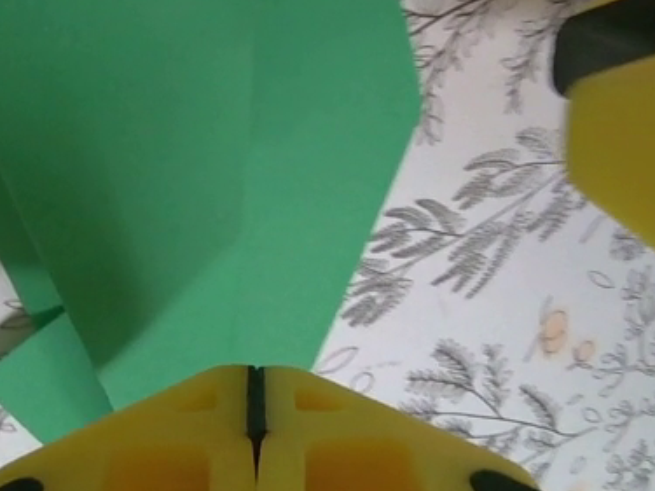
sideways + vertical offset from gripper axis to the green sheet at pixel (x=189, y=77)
Left: 1.1 centimeters / up: 3.4 centimeters
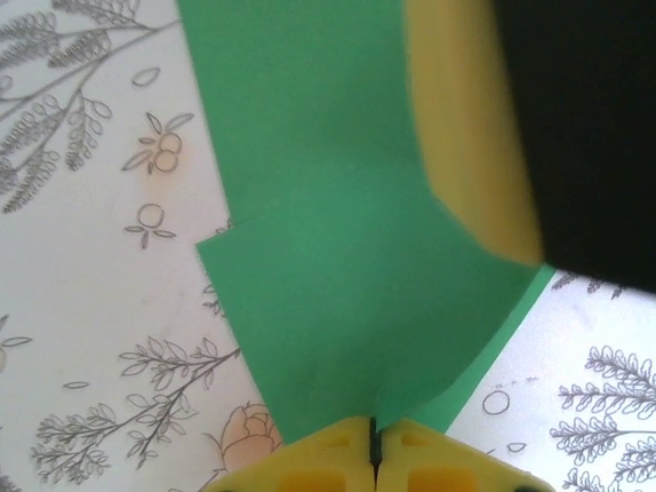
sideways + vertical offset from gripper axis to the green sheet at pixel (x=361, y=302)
Left: 0.3 centimeters / up: 2.2 centimeters
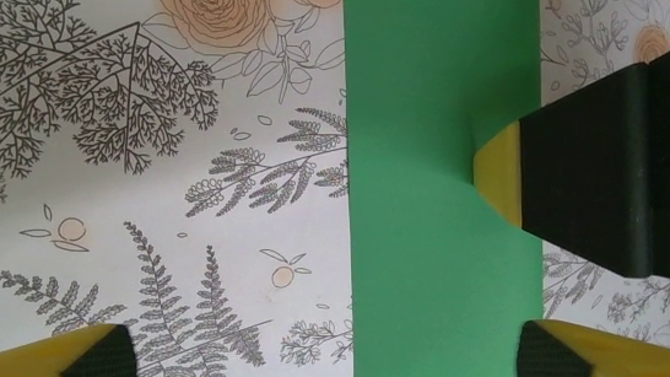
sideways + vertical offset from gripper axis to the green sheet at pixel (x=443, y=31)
Right: 5.0 centimeters / up: 3.7 centimeters
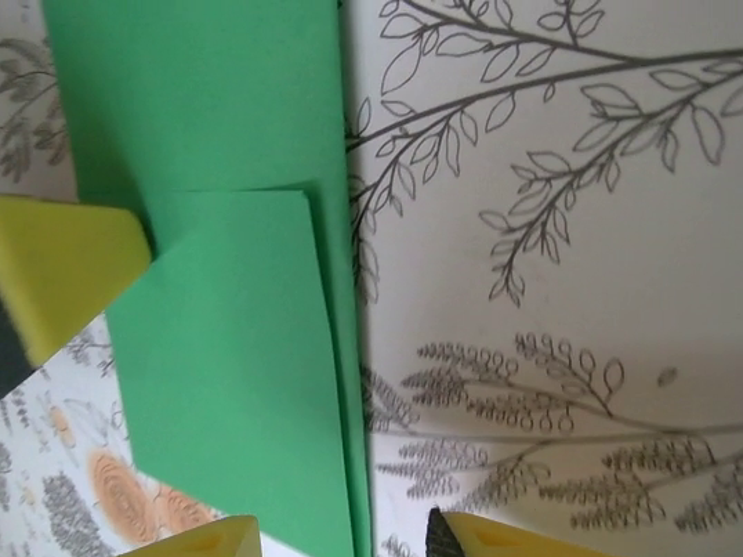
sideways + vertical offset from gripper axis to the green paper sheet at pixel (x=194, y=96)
Left: 3.1 centimeters / up: 6.9 centimeters
